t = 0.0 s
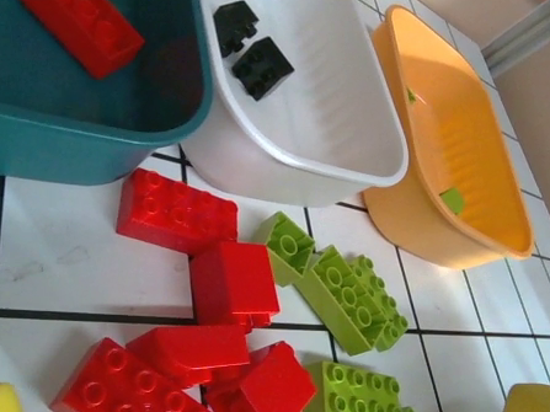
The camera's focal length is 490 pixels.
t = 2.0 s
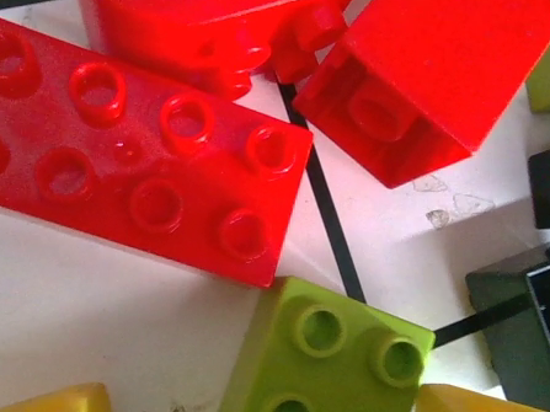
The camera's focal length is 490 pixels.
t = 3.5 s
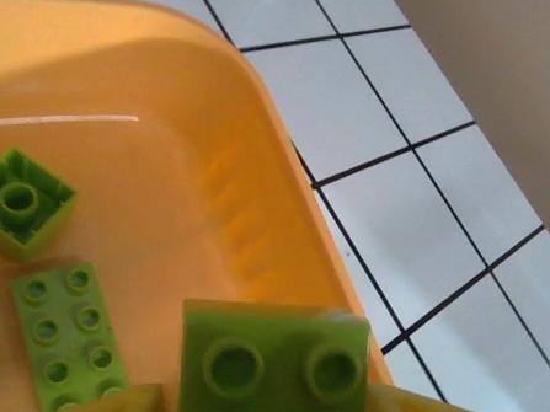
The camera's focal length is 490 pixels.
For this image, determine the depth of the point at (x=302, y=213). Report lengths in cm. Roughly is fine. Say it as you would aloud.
twenty centimetres
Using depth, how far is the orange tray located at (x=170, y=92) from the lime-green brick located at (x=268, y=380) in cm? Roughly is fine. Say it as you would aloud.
eighteen centimetres
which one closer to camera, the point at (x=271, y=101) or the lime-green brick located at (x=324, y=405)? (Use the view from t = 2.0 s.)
the lime-green brick located at (x=324, y=405)
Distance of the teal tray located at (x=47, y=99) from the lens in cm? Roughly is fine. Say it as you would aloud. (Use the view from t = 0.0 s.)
twenty-five centimetres
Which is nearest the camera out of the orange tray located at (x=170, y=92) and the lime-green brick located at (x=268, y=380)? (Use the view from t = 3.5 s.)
the lime-green brick
